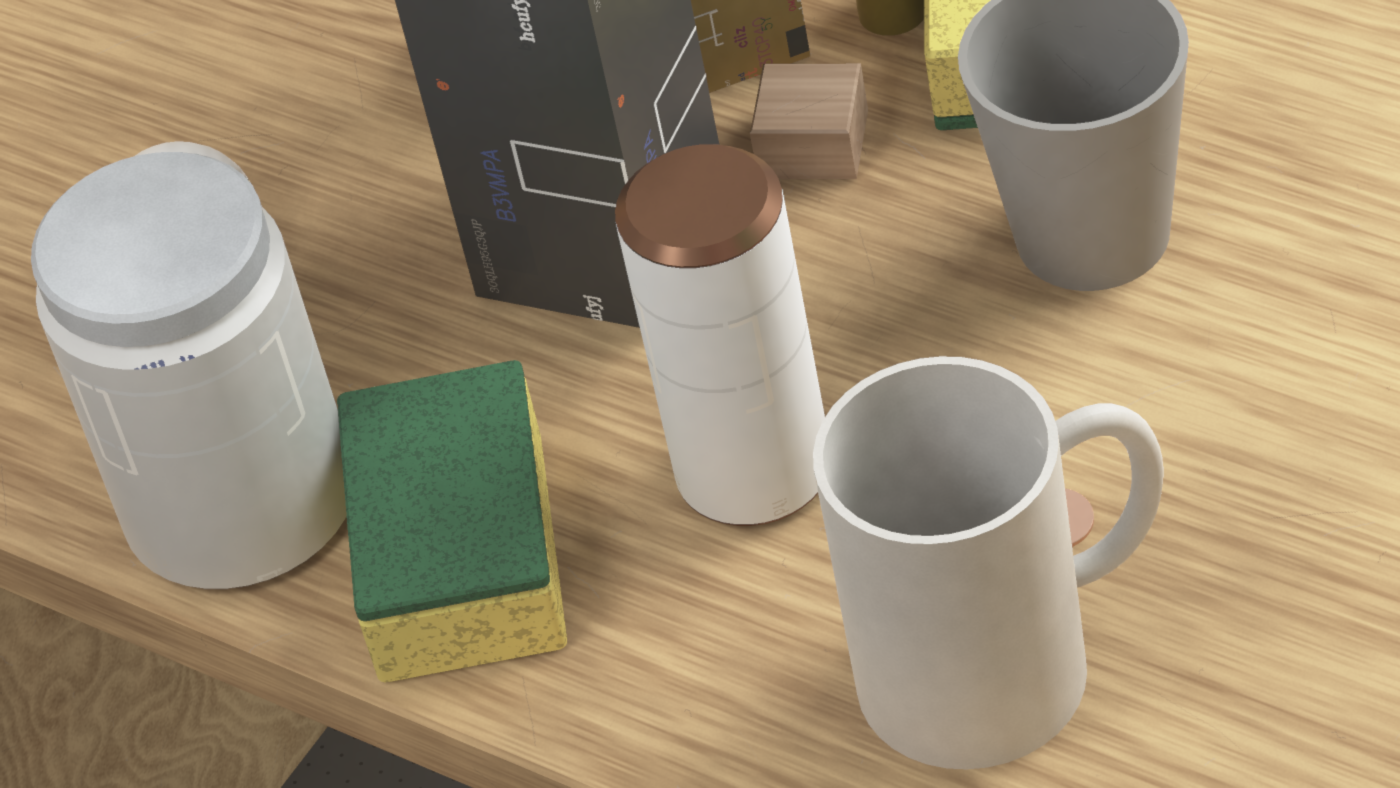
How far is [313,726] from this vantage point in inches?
92.96

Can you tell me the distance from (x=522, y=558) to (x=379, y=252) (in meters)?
0.197

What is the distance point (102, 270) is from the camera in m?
1.292

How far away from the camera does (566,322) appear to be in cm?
143.7

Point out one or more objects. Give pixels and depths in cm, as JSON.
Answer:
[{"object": "block", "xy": [810, 120], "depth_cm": 145.0}, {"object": "can", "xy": [724, 330], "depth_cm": 128.6}]

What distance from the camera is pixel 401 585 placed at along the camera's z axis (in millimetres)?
1315

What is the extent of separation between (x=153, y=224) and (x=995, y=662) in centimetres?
30.2

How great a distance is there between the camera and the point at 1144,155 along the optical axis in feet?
4.456

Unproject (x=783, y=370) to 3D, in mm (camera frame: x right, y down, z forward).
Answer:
(27, -8, 1311)

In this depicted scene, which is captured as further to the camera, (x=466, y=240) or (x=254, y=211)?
(x=466, y=240)

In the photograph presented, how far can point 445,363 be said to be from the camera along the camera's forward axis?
4.698 ft

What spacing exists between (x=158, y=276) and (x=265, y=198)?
0.217 metres

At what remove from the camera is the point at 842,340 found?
141.2cm

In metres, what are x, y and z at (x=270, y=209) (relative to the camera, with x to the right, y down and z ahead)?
(-0.157, -0.067, 1.496)

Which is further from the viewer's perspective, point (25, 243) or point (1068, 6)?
point (25, 243)

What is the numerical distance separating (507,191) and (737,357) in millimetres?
141

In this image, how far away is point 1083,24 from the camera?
1.397 m

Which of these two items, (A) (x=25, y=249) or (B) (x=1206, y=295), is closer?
(B) (x=1206, y=295)
